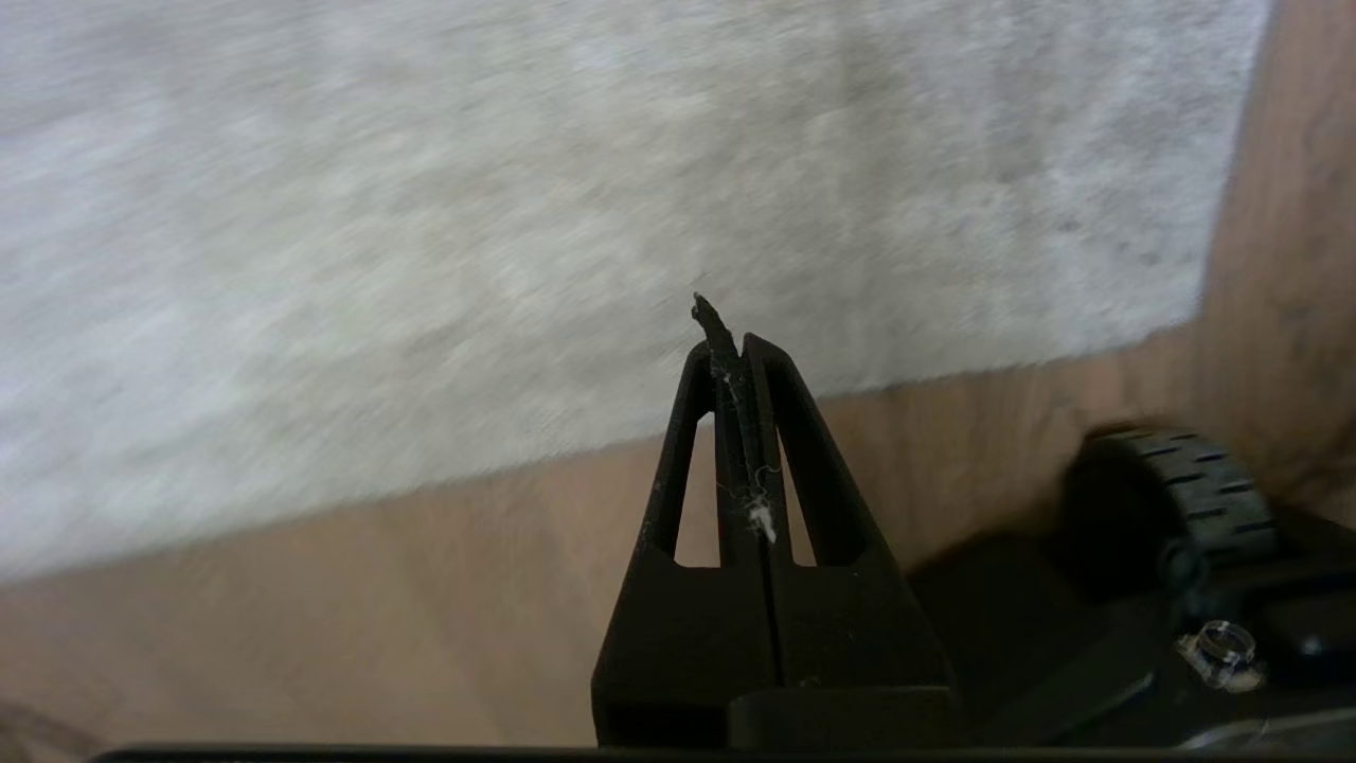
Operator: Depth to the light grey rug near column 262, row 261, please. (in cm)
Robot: 41 cm
